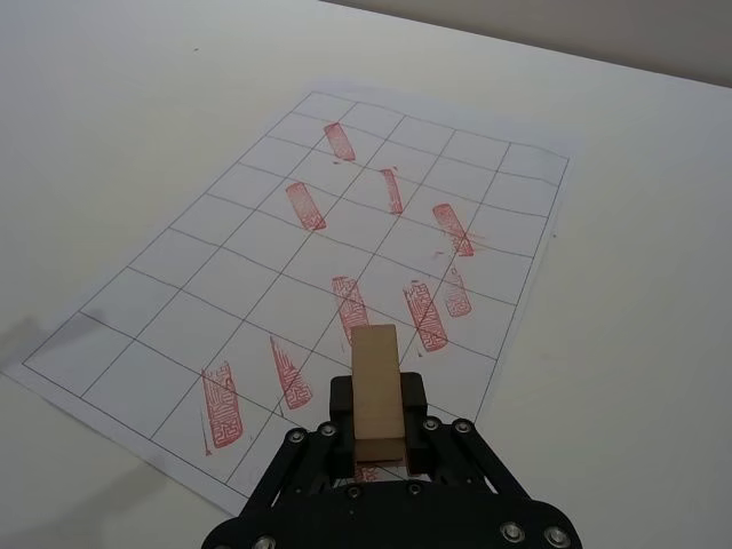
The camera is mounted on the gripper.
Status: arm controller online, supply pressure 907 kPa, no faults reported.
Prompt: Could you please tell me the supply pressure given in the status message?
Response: The supply pressure is 907 kPa.

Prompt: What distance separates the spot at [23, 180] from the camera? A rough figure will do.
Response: about 30 centimeters

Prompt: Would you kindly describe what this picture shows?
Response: A black gripper holds a wooden block over a sheet of paper with a printed grid and several red stamped marks, lying on a white surface.

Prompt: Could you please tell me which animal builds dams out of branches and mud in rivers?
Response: Beavers build dams out of branches and mud.

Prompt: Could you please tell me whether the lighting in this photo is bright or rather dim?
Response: The lighting is rather dim, with soft shadows on the surface.

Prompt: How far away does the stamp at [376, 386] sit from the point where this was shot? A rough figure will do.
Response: about 17 centimeters

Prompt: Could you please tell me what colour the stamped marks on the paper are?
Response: The stamped marks are red.

